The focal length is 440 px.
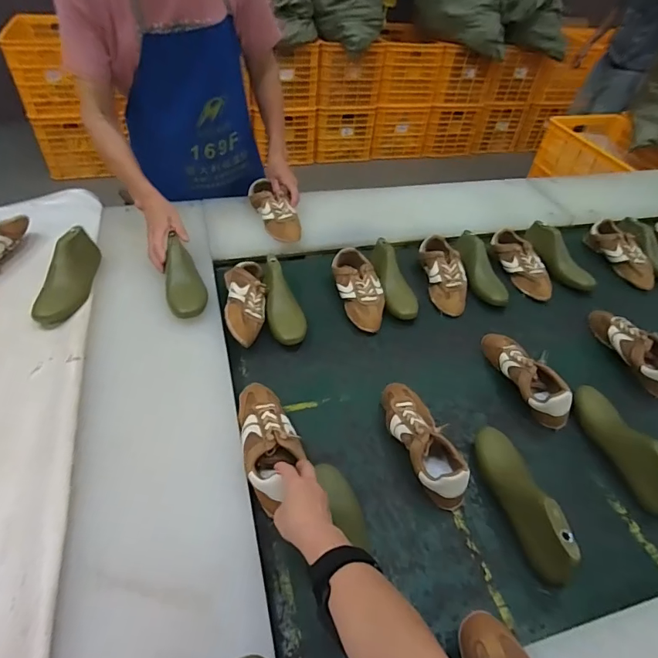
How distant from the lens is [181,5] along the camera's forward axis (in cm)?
87.8

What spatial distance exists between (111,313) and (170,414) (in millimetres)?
262

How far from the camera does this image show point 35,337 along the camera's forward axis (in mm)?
796

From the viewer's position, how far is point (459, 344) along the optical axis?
919 mm

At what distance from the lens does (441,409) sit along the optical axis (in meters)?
0.807

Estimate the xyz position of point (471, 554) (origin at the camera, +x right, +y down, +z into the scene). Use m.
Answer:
(0.203, 0.322, 0.623)

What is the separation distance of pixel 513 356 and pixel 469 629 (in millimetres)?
482

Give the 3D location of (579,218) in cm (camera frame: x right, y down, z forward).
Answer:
(76.4, -33.6, 133.4)

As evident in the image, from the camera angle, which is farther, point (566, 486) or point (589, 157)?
point (589, 157)

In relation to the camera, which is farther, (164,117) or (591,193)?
(591,193)

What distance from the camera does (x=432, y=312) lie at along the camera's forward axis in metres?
0.998

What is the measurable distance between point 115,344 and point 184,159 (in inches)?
21.27

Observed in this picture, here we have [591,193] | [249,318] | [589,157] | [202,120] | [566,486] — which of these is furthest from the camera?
[589,157]

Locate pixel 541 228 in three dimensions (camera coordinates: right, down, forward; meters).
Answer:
(0.557, -0.264, 1.146)

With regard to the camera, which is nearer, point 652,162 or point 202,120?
point 202,120

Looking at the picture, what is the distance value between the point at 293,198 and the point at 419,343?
507 millimetres

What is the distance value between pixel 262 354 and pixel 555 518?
55.7 cm

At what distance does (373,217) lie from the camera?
3.624ft

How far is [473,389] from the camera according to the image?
2.733ft

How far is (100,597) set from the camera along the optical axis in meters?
0.505

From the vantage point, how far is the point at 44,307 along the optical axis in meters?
0.809

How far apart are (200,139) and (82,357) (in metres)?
0.602

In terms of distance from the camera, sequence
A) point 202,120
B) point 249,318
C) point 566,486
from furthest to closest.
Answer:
point 202,120 > point 249,318 > point 566,486
